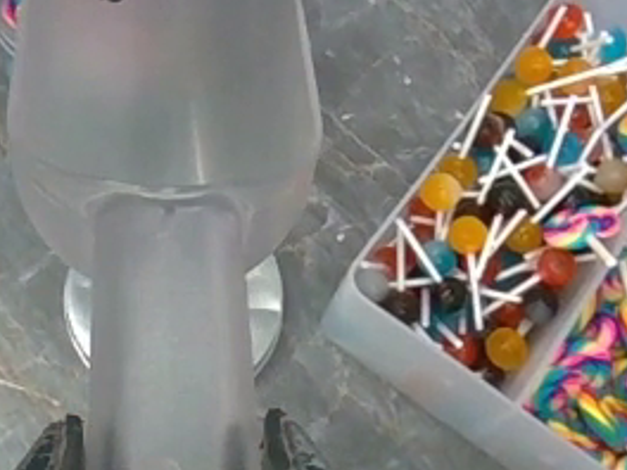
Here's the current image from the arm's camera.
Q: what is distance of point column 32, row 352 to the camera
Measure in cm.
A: 37.9 centimetres
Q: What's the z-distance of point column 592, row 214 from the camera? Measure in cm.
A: 39.1 centimetres
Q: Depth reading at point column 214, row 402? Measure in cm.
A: 14.2 centimetres
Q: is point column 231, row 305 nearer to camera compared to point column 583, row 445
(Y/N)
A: Y
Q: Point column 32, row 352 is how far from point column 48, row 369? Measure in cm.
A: 0.9 centimetres
